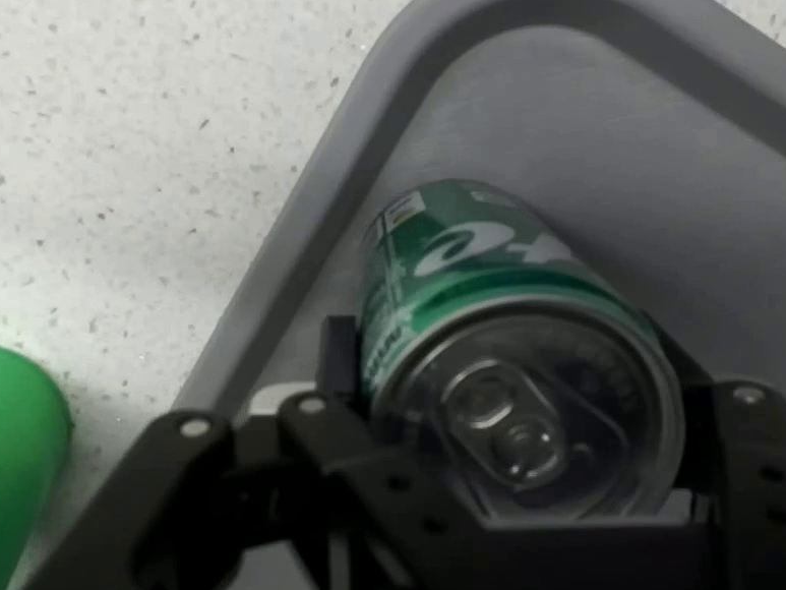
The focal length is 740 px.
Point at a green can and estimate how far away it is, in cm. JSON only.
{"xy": [521, 381], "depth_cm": 13.4}
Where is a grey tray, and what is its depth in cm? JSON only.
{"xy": [566, 81], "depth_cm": 21.1}
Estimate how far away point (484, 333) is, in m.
0.132
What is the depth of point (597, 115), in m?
0.214
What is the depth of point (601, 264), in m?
0.228
